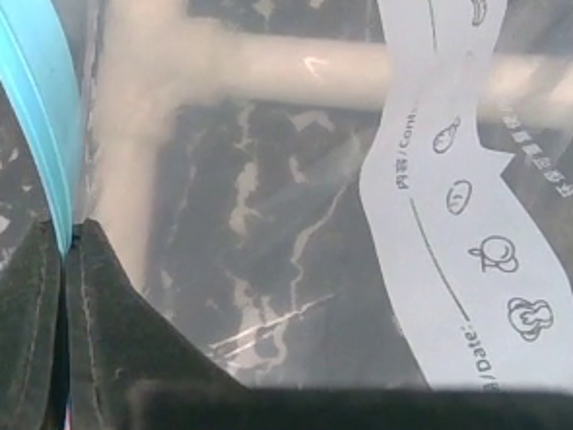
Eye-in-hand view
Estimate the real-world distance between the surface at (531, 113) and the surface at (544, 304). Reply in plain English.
From the surface at (531, 113) to the surface at (544, 304) it is 0.064 meters.
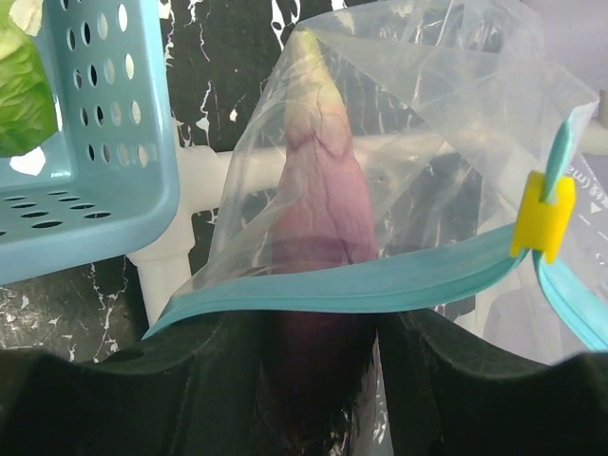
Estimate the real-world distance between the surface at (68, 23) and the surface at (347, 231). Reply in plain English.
From the surface at (68, 23) to the surface at (347, 231) it is 0.140 meters.
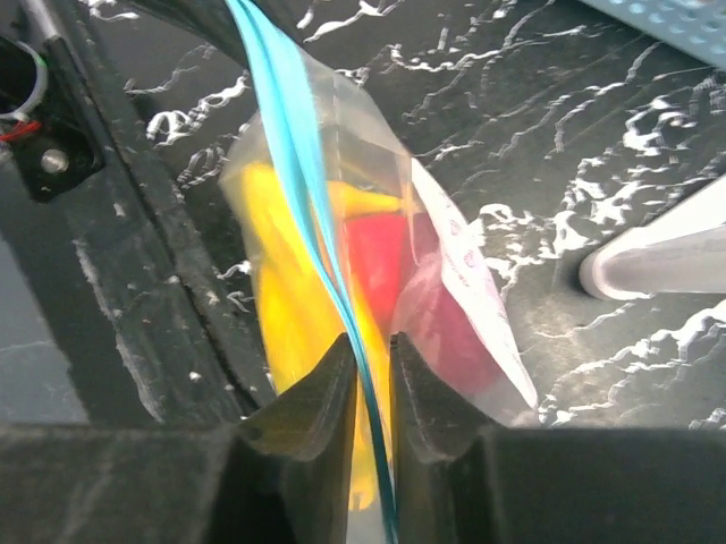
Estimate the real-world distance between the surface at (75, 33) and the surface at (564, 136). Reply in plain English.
From the surface at (75, 33) to the surface at (564, 136) it is 0.409 meters.
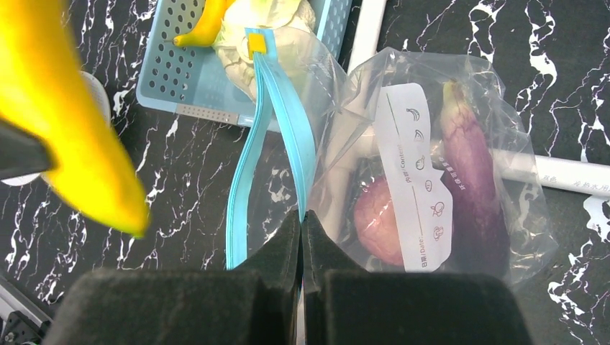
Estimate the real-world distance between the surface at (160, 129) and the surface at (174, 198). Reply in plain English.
From the surface at (160, 129) to the surface at (174, 198) it is 0.105 meters.
